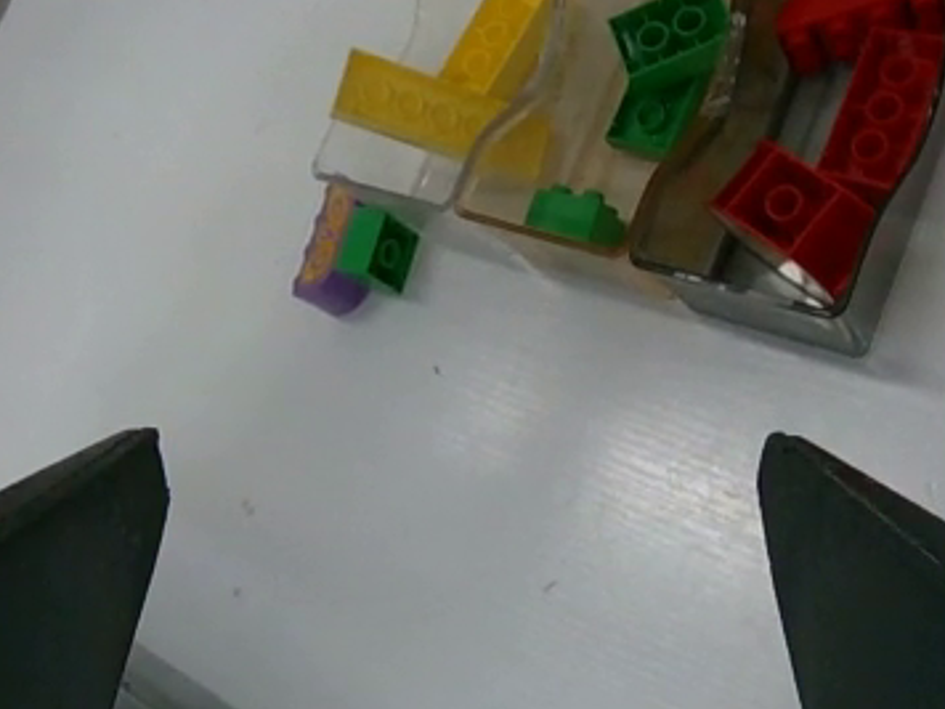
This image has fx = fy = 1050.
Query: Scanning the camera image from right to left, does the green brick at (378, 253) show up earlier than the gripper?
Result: no
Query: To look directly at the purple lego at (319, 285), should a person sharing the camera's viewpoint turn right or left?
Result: left
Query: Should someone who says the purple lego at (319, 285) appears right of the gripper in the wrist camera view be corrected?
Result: yes
